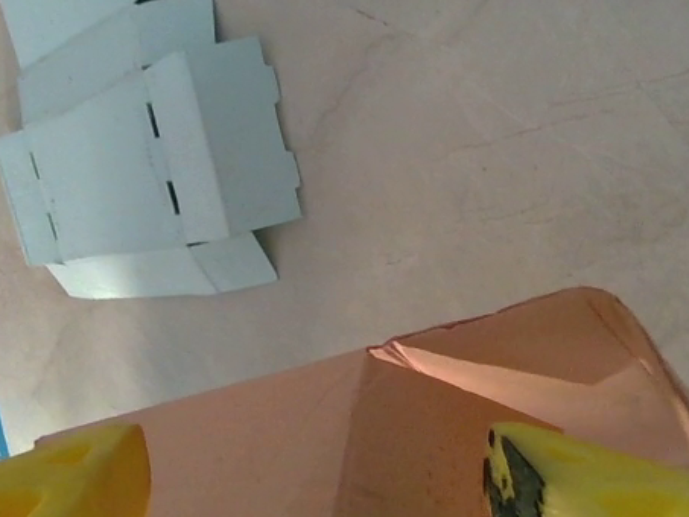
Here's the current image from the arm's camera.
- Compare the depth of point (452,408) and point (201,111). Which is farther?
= point (201,111)
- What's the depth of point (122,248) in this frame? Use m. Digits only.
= 0.377
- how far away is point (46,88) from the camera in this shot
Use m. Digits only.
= 0.387
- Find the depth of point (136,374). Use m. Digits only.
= 0.446
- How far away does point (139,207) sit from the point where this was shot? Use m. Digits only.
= 0.356
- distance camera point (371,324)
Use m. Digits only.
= 0.308
